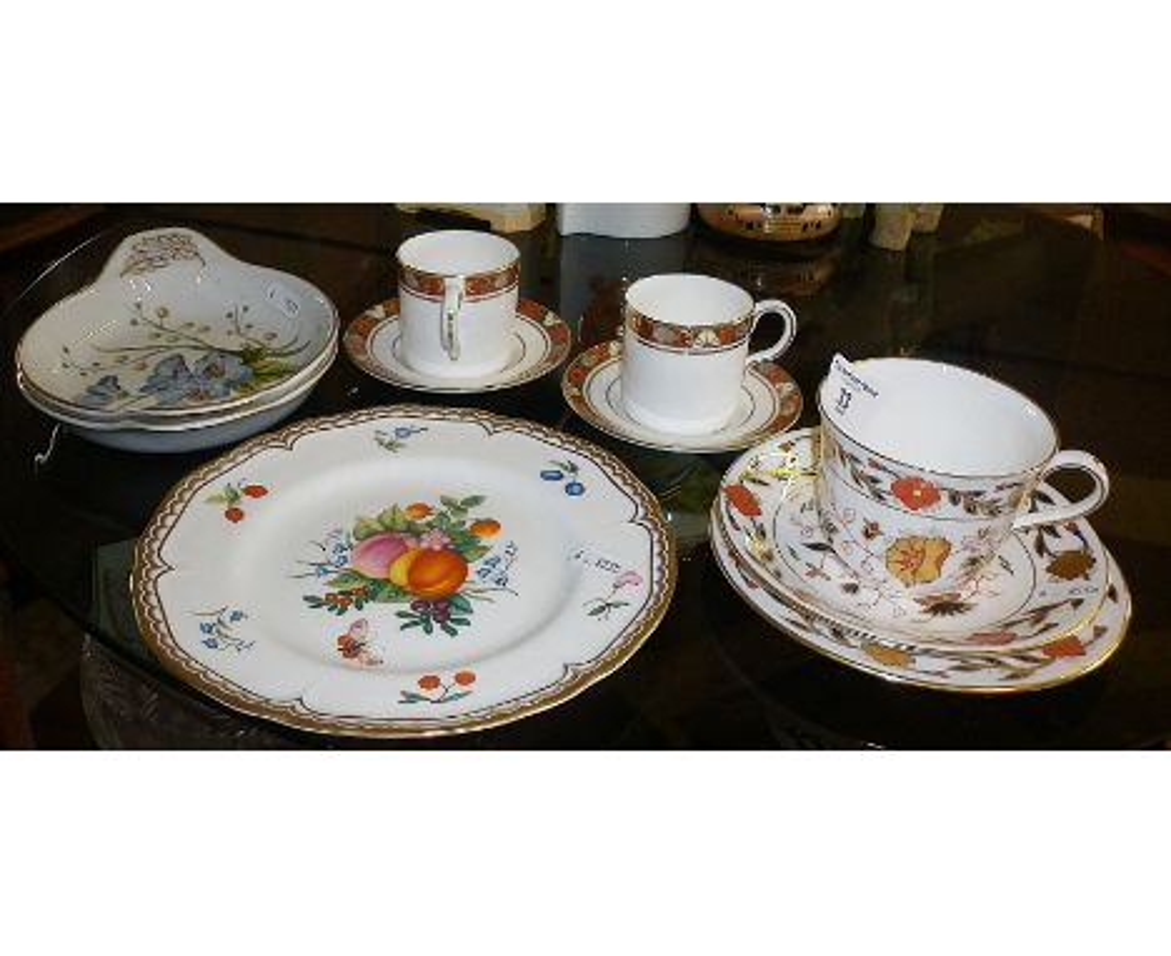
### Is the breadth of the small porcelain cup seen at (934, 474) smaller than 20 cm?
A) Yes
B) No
A) Yes

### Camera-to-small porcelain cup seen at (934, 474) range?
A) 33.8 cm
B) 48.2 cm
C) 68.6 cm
C) 68.6 cm

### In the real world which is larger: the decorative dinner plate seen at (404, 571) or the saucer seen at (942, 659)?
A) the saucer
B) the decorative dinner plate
B) the decorative dinner plate

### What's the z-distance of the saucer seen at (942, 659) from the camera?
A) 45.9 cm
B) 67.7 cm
B) 67.7 cm

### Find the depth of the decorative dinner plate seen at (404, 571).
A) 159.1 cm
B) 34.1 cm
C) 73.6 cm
C) 73.6 cm

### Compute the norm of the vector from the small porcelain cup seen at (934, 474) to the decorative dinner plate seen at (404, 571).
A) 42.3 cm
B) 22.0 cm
B) 22.0 cm

